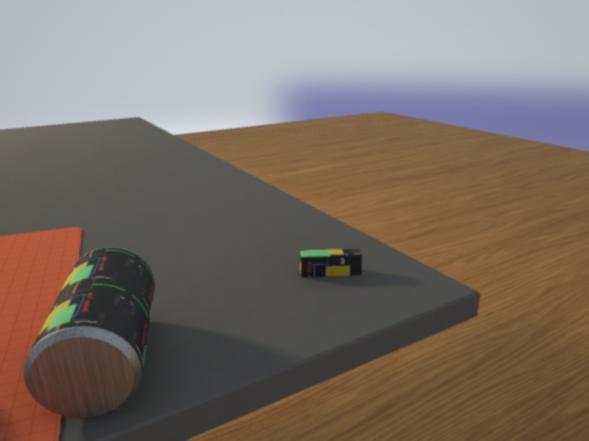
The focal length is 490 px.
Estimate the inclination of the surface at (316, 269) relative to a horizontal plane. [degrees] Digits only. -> 90
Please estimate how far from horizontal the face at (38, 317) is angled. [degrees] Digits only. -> 0
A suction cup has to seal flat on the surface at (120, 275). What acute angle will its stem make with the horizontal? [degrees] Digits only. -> 62
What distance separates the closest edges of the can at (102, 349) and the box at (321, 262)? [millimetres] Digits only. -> 140
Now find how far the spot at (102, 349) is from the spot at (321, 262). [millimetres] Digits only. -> 237
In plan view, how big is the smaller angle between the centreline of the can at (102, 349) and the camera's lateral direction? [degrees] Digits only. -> 79
